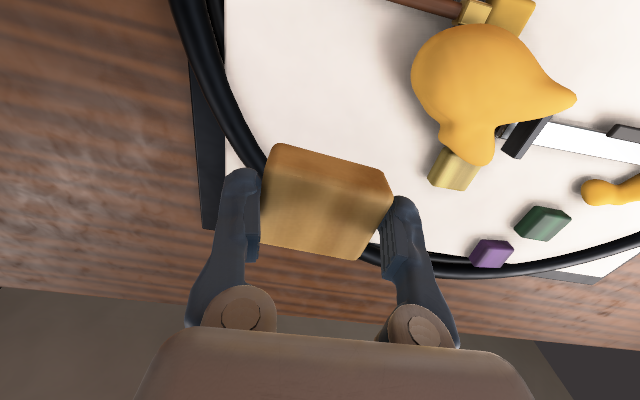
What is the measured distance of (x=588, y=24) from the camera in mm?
263

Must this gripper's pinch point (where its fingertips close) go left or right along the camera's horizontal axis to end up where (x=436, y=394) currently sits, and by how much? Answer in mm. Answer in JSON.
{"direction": "right", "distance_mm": 19}

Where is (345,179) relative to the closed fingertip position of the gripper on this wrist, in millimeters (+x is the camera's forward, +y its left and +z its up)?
(-14, -10, 10)

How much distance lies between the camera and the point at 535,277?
0.584 metres

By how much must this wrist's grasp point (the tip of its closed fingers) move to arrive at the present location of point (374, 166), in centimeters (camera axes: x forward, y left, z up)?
(24.0, -8.0, 5.1)

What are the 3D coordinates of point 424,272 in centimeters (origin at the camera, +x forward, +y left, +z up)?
(8.9, -3.9, -2.7)

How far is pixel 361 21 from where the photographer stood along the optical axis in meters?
0.259

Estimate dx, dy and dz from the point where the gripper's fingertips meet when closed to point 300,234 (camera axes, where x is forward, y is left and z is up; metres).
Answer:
(0.000, 0.012, -0.017)

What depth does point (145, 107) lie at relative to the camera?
336 mm

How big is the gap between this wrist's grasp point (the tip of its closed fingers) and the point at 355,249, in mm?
32

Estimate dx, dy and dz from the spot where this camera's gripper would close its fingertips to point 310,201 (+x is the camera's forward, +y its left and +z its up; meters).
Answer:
(-0.013, 0.006, 0.000)

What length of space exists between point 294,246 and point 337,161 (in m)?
0.050

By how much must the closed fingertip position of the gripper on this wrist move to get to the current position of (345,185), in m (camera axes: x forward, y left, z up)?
(-0.016, -0.010, 0.007)

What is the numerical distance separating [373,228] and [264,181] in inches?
2.29

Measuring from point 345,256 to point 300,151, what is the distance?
0.062 meters

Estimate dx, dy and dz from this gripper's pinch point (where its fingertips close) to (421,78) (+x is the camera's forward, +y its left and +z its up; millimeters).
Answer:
(129, -104, 127)

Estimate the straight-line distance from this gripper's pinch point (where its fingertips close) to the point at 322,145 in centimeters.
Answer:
23.2

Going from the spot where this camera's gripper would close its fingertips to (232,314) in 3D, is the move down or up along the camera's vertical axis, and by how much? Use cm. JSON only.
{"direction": "down", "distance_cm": 2.8}

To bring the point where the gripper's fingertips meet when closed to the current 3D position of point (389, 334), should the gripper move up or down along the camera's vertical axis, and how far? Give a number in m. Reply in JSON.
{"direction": "down", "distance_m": 0.038}

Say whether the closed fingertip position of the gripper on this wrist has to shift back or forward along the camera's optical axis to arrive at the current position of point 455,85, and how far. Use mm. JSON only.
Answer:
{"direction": "forward", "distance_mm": 115}
